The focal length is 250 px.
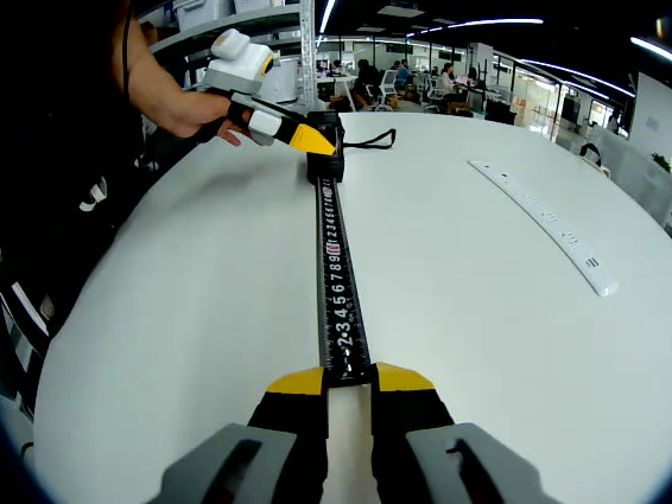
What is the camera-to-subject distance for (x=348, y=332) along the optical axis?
0.133 meters

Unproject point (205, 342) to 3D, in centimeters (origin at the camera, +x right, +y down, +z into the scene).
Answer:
(-8.7, 6.0, 14.4)

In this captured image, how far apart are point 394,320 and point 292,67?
1.457 m

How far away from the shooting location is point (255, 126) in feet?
0.766

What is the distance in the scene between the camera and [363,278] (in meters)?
0.181

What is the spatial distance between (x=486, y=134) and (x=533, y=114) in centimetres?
588.1

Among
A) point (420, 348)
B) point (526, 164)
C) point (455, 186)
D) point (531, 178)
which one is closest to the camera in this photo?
point (420, 348)

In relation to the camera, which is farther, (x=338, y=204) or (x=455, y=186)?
(x=455, y=186)

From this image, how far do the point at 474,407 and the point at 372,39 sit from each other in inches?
266.25

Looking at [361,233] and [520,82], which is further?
[520,82]

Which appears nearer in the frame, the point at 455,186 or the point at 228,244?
the point at 228,244

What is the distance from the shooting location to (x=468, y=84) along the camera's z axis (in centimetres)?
355.5

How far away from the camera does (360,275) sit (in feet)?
0.600

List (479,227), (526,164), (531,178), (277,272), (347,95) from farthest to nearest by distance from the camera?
(347,95) > (526,164) > (531,178) > (479,227) > (277,272)

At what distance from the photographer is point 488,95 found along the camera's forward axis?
3449mm

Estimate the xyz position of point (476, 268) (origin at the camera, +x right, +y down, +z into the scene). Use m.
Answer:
(0.113, 0.014, 0.179)

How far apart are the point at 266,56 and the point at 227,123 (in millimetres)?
100

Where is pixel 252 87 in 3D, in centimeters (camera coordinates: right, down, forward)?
(-10.1, -19.1, 23.6)

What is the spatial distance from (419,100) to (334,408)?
570.1 centimetres

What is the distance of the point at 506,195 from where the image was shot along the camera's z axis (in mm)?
269

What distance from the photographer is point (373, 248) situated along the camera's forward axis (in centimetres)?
20.5

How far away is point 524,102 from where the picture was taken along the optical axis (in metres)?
3.760

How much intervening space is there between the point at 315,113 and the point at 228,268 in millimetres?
212
